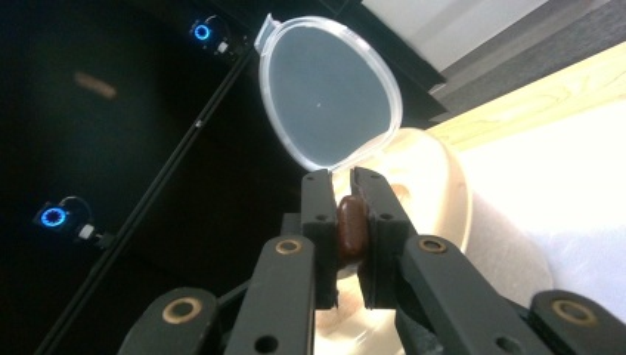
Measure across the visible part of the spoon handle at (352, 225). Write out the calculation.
Actual span ≈ 1.9 cm
Edge pixels: (352, 195), (352, 262)
Apparent span = 262 - 195 = 67 px
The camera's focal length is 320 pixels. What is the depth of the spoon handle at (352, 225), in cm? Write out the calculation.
Distance from the camera = focal length · actual span / apparent span = 320 · 1.9 / 67 = 9.1 cm
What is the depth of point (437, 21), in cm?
170.4
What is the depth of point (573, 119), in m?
0.308
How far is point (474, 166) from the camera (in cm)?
39.0
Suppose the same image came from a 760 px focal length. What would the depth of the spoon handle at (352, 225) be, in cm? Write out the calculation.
Distance from the camera = focal length · actual span / apparent span = 760 · 1.9 / 67 = 21.6 cm
